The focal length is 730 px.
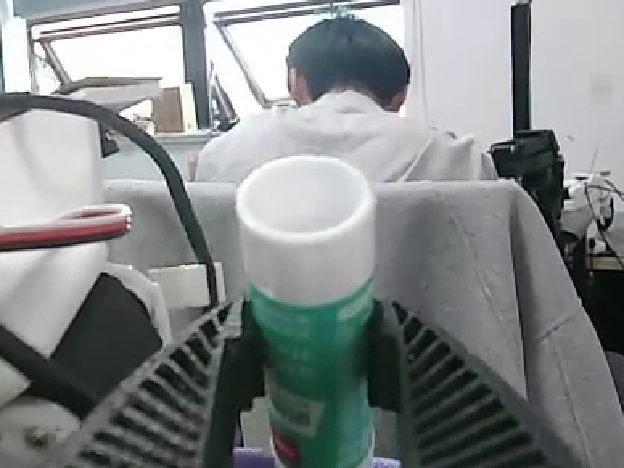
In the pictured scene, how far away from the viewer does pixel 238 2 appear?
86.06 inches

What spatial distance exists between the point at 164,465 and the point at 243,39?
2210 millimetres

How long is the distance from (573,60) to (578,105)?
0.109 metres

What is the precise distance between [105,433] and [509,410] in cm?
5.3

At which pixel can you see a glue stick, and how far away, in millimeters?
(309, 359), 123 millimeters

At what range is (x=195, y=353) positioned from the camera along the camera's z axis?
0.379 feet

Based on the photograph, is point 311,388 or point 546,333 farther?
point 546,333

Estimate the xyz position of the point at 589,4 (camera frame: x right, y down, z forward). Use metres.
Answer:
(0.653, -0.542, 1.663)

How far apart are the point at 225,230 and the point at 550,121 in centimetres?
128.8

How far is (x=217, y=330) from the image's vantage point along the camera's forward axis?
12.2 cm

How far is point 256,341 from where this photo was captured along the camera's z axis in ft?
0.416

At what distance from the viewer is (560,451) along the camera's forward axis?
0.299ft

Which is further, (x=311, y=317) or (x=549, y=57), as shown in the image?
(x=549, y=57)

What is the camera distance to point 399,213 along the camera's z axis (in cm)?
61.5

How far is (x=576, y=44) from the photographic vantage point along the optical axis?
1.693m

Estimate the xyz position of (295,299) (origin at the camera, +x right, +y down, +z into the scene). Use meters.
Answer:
(-0.003, 0.010, 0.115)

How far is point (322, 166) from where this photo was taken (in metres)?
0.118

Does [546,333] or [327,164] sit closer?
[327,164]
